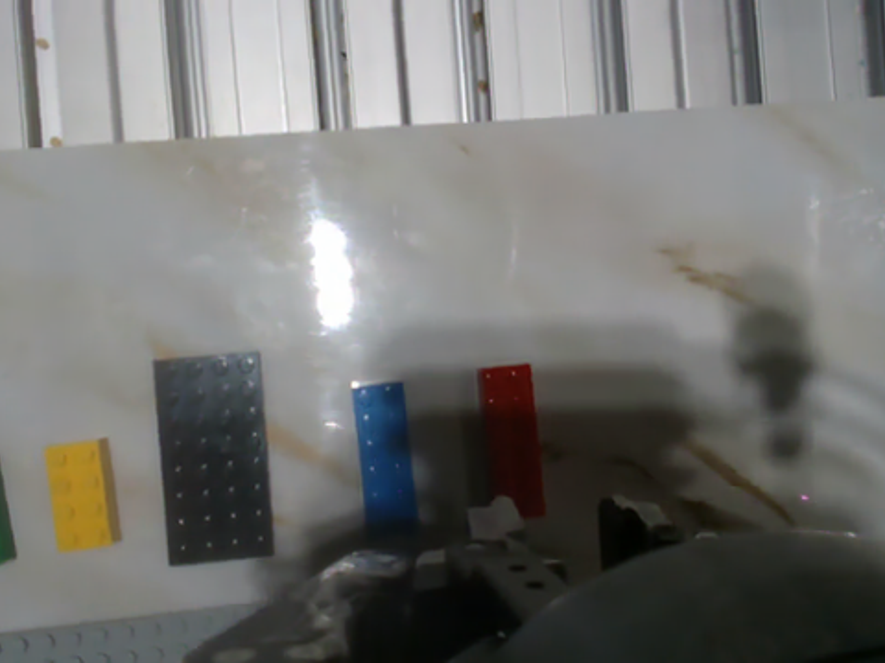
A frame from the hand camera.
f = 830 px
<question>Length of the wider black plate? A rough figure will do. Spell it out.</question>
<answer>sixty-four millimetres</answer>
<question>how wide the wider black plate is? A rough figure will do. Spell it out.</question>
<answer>thirty-three millimetres</answer>
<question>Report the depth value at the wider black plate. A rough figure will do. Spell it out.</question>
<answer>two hundred sixty millimetres</answer>
